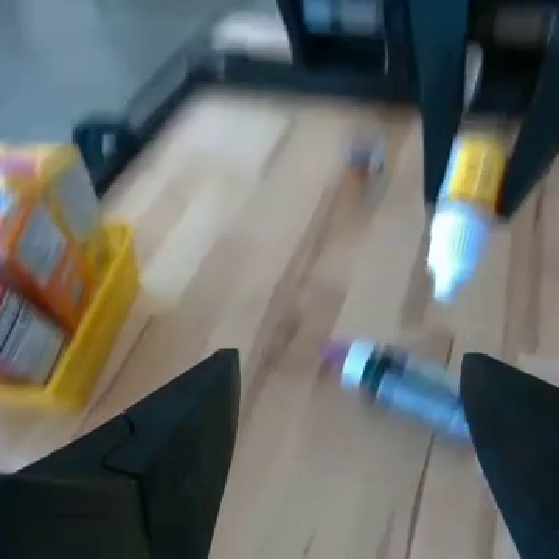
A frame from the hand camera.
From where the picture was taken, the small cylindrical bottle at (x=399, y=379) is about 32 cm away.
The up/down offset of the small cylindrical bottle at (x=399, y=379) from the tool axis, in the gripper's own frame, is 11 cm down.
